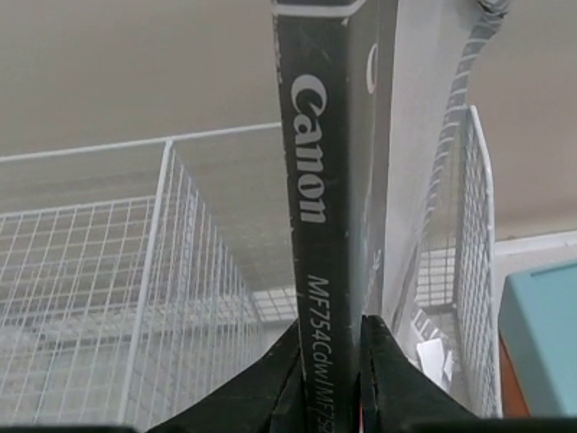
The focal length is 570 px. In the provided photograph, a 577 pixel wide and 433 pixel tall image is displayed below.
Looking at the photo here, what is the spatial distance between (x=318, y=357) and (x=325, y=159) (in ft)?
0.124

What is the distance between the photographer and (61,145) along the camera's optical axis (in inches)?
17.77

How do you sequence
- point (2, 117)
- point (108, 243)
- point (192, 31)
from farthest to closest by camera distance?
point (108, 243)
point (2, 117)
point (192, 31)

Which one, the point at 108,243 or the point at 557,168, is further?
the point at 108,243

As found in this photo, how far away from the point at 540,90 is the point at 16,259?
0.469 meters

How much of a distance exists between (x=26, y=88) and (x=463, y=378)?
393 mm

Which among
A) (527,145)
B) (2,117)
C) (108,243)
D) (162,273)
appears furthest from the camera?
(108,243)

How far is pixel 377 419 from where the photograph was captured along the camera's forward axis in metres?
0.076

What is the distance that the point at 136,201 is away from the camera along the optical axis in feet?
1.567

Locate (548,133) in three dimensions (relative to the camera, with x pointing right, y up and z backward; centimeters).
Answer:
(21.7, 7.0, -45.4)

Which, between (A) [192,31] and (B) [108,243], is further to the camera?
(B) [108,243]

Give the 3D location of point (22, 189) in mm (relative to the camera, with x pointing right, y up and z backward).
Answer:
(-204, 19, -468)

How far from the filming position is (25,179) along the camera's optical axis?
18.08 inches

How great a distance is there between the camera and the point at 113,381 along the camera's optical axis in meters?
0.539

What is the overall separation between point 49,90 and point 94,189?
3.38 inches

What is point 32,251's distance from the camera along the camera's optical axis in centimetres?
52.9

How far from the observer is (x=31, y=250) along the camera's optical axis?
0.530 m

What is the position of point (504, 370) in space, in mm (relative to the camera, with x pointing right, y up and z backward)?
(163, -116, -402)

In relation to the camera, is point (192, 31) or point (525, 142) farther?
point (525, 142)

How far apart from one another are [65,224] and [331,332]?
457 millimetres

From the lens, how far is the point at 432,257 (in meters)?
0.537

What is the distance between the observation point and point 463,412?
76 mm
